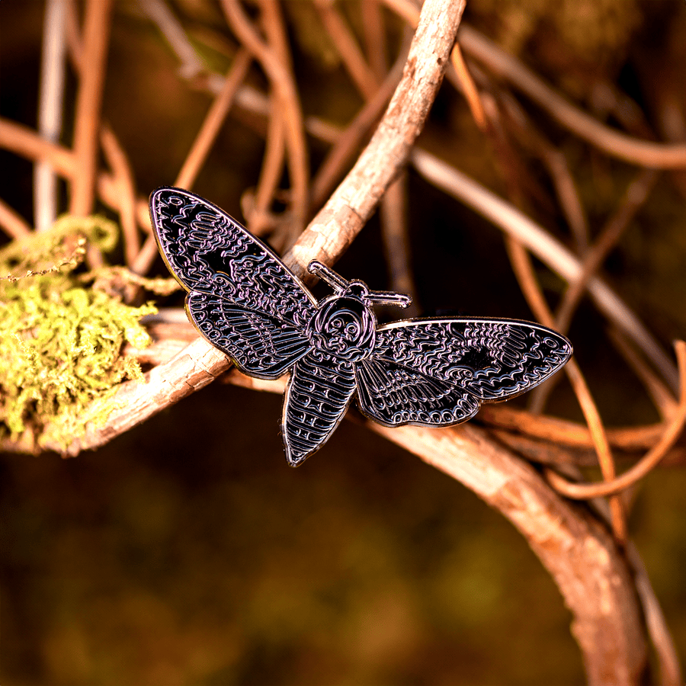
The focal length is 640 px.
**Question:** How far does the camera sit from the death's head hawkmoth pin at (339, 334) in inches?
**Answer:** Around 2.8 inches.

